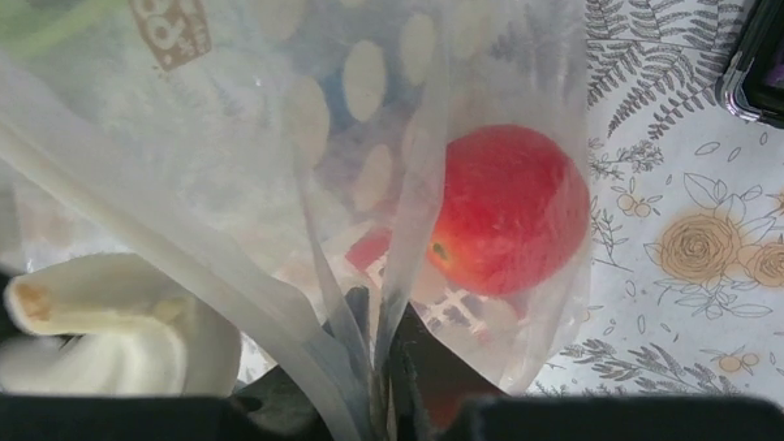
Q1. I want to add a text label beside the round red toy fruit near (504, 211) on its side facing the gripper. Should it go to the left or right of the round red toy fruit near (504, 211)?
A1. Left.

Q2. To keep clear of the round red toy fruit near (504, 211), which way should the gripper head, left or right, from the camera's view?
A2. Left.

